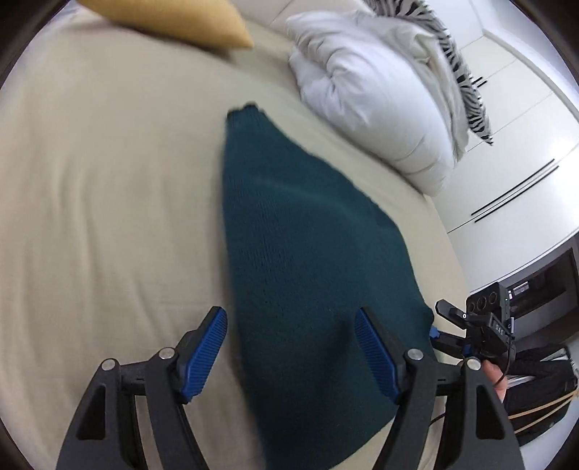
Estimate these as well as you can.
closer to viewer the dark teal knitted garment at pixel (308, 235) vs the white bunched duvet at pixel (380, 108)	dark teal knitted garment
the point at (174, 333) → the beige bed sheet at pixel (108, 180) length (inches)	4.0
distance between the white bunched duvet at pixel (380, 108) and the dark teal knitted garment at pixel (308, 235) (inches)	12.9
